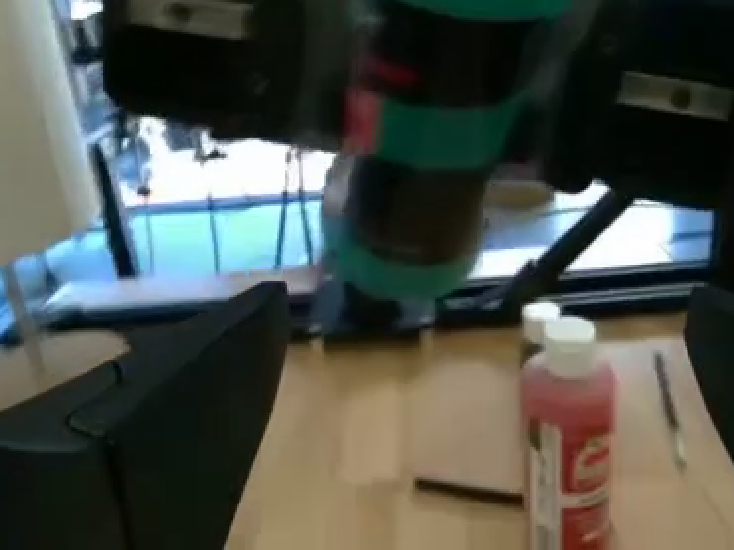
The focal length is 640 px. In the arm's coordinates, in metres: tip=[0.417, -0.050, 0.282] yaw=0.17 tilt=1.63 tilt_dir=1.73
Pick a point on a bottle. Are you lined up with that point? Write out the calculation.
Bottle: at (450, 95)
Going straight down, the gripper lands at: (484, 311)
Gap right in the picture ≈ -0.004 m
Gap up in the picture ≈ -0.008 m (measured in the arm's xy plane; from this camera angle, the point appears above the landing spot)
Picture right, in the arm's axes = (cos(yaw), sin(yaw)) = (cos(0.17), sin(0.17)) = (0.986, 0.169)
Picture up, in the arm's axes = (-sin(yaw), cos(yaw)) = (-0.169, 0.986)
Move = gap right × picture right + gap up × picture up = -0.004 × (0.986, 0.169) + (-0.008) × (-0.169, 0.986) = (-0.003, -0.009) m
Target = tip + move = (0.417, -0.050) + (-0.003, -0.009) = (0.414, -0.059) m
Distance to move = √((-0.003)² + (-0.009)²) = 0.009 m
Lined up (within 0.02 m)? 0.009 < 0.02, so yes
